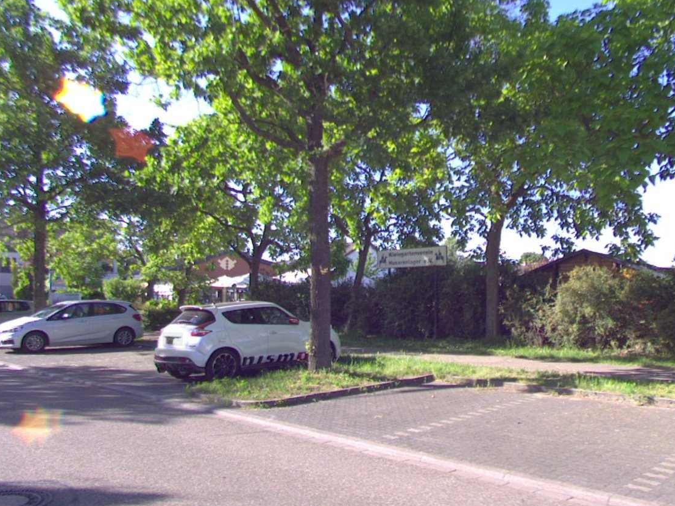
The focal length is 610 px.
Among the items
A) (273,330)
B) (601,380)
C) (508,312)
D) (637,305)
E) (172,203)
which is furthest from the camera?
(172,203)

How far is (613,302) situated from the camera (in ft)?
49.0

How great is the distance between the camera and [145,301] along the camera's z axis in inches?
1407

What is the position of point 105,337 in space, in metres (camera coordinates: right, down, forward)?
(-7.51, 2.70, 20.75)

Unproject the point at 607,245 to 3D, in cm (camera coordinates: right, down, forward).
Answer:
(831, -23, 1797)

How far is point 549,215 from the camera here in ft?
70.4

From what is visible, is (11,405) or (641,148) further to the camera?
(641,148)

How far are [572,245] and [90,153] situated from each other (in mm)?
17995

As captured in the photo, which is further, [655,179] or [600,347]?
[600,347]

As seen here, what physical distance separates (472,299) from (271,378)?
337 inches

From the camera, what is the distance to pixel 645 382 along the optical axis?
9.71m

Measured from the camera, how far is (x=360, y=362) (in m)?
13.9

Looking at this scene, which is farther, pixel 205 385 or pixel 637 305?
pixel 637 305

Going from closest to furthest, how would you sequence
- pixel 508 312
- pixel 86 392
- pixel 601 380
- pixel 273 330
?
1. pixel 601 380
2. pixel 86 392
3. pixel 273 330
4. pixel 508 312

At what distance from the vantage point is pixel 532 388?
9.96 meters

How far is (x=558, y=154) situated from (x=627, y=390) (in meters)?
4.18

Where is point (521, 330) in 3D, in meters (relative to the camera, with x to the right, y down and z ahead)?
(5.21, 2.14, 16.63)

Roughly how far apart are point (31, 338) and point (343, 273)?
13.1 meters

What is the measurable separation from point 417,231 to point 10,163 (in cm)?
1261

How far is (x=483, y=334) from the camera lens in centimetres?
1770

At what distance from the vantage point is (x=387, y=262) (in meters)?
20.6

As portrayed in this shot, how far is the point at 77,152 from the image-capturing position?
66.5 feet

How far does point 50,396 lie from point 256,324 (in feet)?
12.2
